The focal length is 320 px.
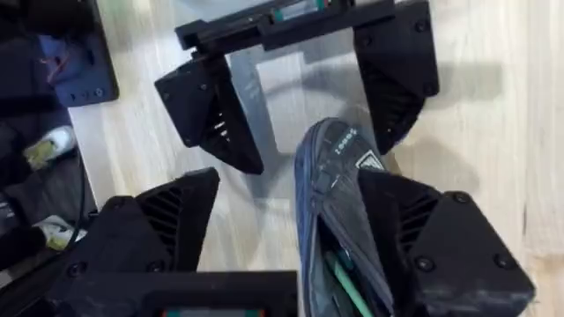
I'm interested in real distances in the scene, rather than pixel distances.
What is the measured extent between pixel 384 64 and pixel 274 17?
0.219 ft

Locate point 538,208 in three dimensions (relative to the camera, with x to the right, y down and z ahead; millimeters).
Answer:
(220, 48, 280)

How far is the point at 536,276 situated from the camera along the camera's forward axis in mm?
294

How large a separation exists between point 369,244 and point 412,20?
14.8 centimetres

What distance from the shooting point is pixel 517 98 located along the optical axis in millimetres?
264

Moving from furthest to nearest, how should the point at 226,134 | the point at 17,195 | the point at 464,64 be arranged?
the point at 17,195 > the point at 464,64 > the point at 226,134

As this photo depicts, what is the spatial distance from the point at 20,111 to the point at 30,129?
172 mm

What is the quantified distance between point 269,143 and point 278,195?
0.055 m

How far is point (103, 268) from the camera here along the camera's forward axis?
11.9 cm

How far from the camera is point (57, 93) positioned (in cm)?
34.5

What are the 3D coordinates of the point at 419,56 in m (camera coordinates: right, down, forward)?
(0.073, -0.053, 0.177)

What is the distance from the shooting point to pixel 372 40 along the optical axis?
178 mm

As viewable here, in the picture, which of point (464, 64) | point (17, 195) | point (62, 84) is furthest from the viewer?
point (17, 195)

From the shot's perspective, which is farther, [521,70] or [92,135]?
[92,135]

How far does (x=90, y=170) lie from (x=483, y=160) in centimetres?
40.8

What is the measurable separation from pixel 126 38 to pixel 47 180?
1.573 metres

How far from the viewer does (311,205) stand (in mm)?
225

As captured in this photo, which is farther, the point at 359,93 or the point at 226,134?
the point at 359,93

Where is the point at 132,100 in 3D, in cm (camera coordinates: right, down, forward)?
(-16.1, -5.6, 33.9)

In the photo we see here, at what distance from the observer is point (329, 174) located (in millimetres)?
228

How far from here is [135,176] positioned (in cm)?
36.2

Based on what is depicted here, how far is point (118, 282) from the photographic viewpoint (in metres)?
0.107
